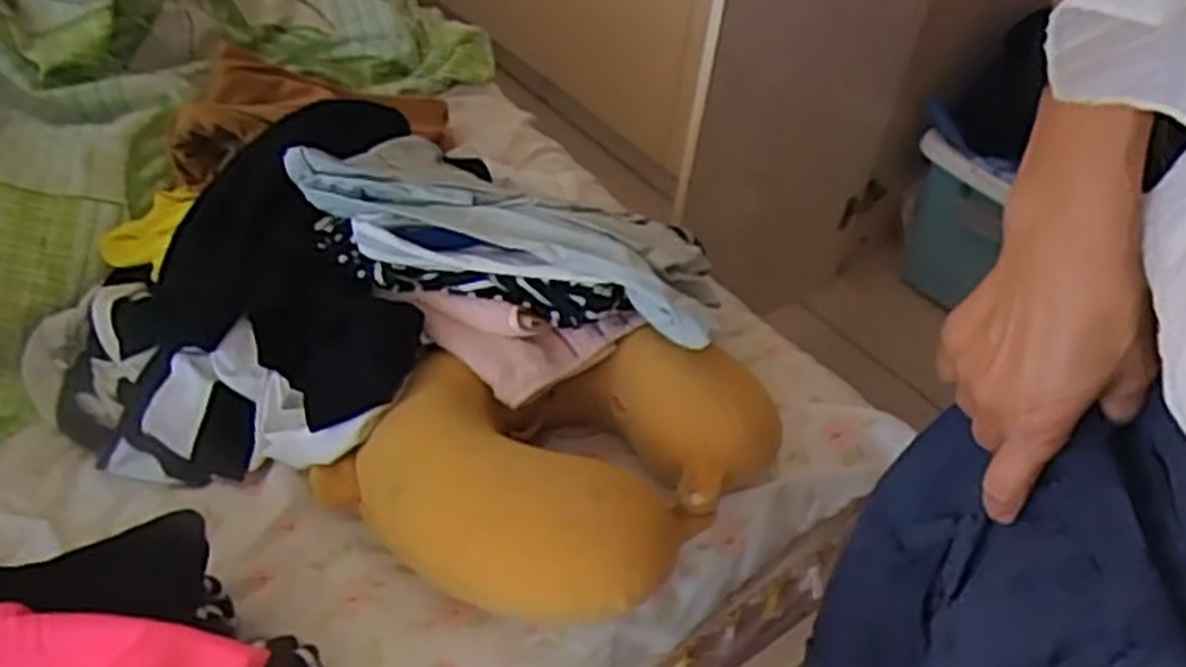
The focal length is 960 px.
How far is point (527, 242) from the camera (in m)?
0.66
